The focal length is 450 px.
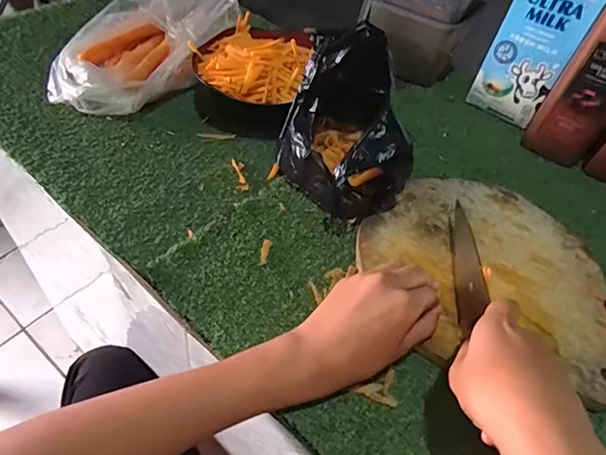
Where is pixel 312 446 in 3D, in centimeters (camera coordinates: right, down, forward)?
(0.6, 16.6, 34.6)

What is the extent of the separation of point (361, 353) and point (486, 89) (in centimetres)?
48.3

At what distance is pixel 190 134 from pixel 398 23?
35.9 cm

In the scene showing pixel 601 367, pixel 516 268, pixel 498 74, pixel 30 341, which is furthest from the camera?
pixel 30 341

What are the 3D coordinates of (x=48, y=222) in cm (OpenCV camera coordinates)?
(-90.6, -1.8, 151.2)

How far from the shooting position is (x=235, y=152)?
0.557 m

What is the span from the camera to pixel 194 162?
1.746ft

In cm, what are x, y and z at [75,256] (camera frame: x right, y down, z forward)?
(-77.9, 10.0, 146.5)

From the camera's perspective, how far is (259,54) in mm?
569

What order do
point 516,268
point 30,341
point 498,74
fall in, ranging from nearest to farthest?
1. point 516,268
2. point 498,74
3. point 30,341

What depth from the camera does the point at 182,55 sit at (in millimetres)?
582

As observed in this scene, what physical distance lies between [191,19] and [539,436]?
597 millimetres

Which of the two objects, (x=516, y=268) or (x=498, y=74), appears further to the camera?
(x=498, y=74)

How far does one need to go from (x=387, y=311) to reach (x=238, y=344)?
129 millimetres

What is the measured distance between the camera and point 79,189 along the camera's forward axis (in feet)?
1.538

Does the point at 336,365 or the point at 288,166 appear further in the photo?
the point at 288,166

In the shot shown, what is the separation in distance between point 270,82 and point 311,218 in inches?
7.55

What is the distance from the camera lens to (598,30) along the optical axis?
1.724ft

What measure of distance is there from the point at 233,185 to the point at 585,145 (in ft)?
1.466

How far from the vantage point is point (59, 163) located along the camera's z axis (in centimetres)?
48.9

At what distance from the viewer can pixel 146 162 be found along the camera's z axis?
1.688 ft

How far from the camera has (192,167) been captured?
526 mm
